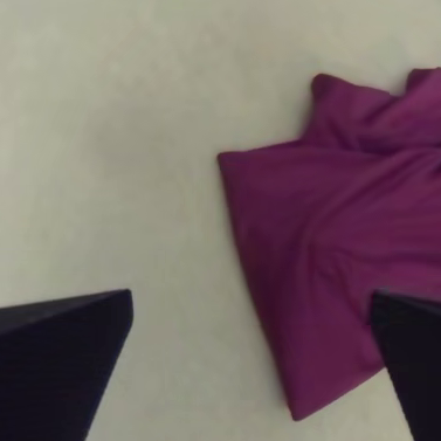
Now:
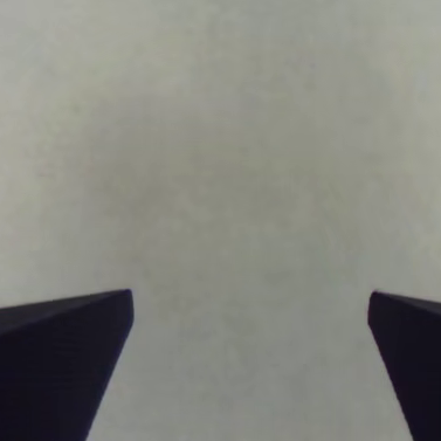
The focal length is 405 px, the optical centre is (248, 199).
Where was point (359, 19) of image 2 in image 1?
[50, 184]
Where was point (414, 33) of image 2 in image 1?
[119, 182]
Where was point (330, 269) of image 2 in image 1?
hidden
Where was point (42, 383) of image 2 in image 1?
on the gripper
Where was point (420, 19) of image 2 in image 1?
[130, 161]
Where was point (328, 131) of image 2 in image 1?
hidden
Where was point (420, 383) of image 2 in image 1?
on the gripper
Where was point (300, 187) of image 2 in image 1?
out of view
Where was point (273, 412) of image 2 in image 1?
out of view
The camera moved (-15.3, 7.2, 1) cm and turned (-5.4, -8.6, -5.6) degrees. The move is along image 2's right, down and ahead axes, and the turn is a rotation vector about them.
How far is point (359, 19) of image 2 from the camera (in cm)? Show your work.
Same point in image 1: (50, 184)
Lens distortion: too large to triangulate
Depth by eye ≈ 22.9 cm
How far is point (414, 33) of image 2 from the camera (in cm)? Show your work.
Same point in image 1: (119, 182)
Lens distortion: too large to triangulate
Depth by eye ≈ 24.0 cm
